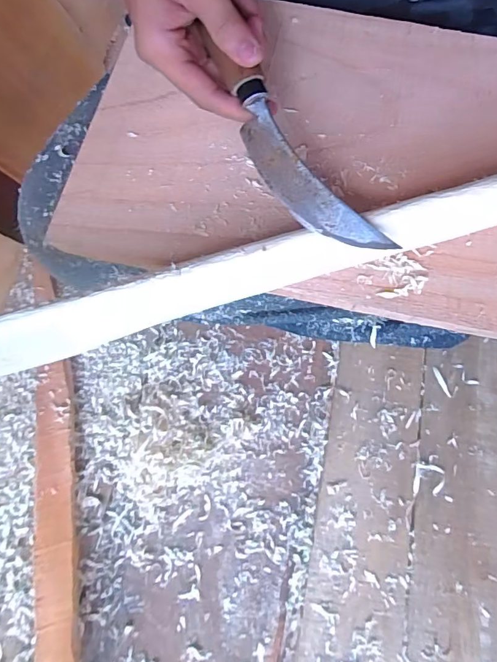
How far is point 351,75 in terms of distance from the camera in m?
0.268

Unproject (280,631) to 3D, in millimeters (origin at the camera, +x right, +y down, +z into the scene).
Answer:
(36, 228, 455)

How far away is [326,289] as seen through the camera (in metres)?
0.260

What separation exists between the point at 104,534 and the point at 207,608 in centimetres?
10.6

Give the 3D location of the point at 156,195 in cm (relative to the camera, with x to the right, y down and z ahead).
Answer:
(-5.5, -8.8, 28.0)

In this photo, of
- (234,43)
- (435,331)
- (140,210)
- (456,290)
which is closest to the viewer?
(234,43)

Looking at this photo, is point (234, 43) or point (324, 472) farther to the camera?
point (324, 472)

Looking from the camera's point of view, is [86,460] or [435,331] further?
[86,460]

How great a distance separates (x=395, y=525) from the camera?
1.473ft

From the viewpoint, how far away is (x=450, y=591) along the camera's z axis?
1.439 feet

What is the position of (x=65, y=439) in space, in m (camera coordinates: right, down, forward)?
(-0.148, 0.078, 0.461)

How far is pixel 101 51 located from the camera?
1.692ft

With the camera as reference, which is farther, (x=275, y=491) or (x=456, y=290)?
(x=275, y=491)

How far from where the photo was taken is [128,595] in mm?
472

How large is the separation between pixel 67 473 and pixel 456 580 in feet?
1.122

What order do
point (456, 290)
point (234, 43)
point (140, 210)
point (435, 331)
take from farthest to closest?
point (435, 331), point (140, 210), point (456, 290), point (234, 43)

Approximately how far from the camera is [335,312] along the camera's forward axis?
15.09 inches

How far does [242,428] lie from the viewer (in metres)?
0.471

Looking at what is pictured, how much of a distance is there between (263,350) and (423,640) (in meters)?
0.266

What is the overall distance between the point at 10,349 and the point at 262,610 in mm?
318

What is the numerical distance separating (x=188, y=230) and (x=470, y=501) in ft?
1.178

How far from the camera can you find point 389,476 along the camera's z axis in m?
0.452
